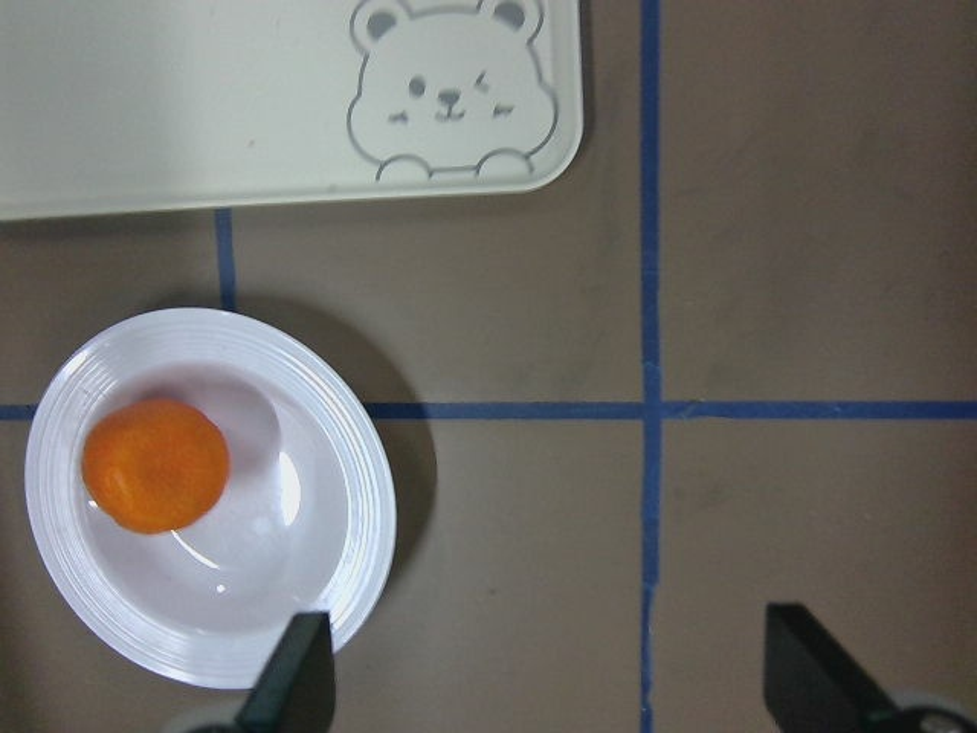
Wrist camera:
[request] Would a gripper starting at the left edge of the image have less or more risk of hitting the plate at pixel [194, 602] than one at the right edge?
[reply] more
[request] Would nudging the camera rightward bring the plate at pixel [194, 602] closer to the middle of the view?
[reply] no
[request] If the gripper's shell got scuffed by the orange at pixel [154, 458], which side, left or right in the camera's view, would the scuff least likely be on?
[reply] right
